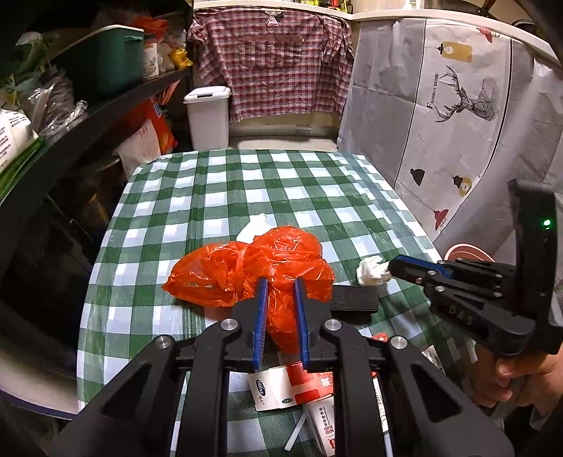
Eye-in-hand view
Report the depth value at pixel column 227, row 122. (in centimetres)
91.5 centimeters
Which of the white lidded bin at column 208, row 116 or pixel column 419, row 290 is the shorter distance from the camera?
pixel column 419, row 290
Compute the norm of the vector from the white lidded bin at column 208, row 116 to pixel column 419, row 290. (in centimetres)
94.8 centimeters
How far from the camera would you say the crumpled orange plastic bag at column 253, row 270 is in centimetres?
14.0 centimeters
